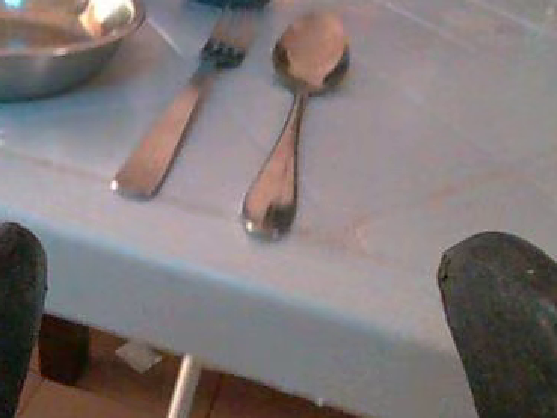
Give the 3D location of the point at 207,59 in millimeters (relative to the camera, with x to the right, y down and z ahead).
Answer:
(-36, -75, 306)

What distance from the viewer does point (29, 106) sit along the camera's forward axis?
9.18 inches

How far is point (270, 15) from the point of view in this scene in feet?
1.272

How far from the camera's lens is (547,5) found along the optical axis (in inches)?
21.30

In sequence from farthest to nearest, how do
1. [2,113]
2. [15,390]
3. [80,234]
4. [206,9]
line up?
[206,9]
[2,113]
[80,234]
[15,390]

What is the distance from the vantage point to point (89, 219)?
179 mm

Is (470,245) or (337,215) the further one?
(337,215)

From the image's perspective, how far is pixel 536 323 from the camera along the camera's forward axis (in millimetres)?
79

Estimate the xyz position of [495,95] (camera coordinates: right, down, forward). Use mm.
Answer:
(110, -58, 333)

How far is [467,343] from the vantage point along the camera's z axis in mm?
96

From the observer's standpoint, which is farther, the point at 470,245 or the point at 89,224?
the point at 89,224

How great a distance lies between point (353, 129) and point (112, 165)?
10.9 cm

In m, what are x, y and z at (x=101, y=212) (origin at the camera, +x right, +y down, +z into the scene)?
(-0.055, 0.001, 0.184)

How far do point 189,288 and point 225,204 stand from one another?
40 mm

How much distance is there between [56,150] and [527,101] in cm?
24.4

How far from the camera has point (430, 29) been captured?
1.391 ft

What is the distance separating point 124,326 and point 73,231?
0.104ft

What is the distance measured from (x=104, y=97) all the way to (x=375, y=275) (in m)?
0.137

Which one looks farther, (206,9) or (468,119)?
(206,9)

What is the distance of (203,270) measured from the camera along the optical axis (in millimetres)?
171

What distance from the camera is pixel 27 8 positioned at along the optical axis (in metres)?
0.301

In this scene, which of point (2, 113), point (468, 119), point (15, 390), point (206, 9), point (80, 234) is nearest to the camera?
point (15, 390)

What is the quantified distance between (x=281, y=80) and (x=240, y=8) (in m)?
0.115
